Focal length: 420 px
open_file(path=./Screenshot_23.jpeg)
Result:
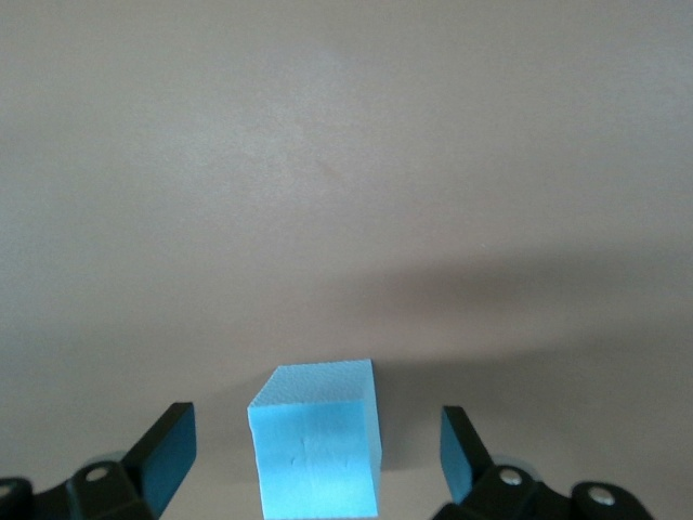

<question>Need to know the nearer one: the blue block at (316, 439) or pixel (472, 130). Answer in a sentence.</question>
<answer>Of the two, the blue block at (316, 439) and pixel (472, 130), the one nearest the camera is the blue block at (316, 439).</answer>
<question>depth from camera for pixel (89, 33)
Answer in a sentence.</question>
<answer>In this image, the depth of pixel (89, 33) is roughly 0.253 metres.</answer>
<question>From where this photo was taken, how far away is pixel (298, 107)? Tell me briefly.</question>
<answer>The z-distance from the camera to pixel (298, 107) is 0.244 metres.</answer>
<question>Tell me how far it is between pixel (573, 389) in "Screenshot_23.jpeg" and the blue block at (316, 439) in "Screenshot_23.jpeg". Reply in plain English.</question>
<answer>Straight-line distance, pixel (573, 389) in "Screenshot_23.jpeg" to the blue block at (316, 439) in "Screenshot_23.jpeg": 0.155 metres.</answer>
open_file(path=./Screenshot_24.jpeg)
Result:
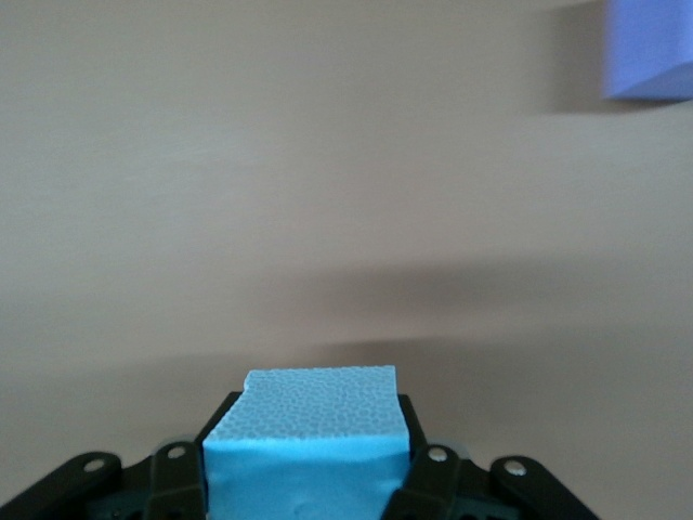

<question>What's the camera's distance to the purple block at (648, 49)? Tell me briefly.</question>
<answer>The depth of the purple block at (648, 49) is 0.231 metres.</answer>
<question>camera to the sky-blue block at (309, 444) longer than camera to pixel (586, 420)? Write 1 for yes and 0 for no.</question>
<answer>0</answer>
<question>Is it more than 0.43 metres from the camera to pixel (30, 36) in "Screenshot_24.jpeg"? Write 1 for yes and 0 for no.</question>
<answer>0</answer>
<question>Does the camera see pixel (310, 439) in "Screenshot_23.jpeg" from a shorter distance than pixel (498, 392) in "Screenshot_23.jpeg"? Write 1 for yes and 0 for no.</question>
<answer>1</answer>
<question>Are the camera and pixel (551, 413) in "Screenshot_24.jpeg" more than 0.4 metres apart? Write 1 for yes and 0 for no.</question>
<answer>0</answer>
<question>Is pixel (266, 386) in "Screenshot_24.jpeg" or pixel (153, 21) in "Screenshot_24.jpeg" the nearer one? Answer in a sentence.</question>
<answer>Depth-wise, of pixel (266, 386) in "Screenshot_24.jpeg" and pixel (153, 21) in "Screenshot_24.jpeg", the nearer is pixel (266, 386) in "Screenshot_24.jpeg".</answer>
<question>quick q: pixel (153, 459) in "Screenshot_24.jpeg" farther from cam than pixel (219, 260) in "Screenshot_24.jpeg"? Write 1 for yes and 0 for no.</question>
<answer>0</answer>
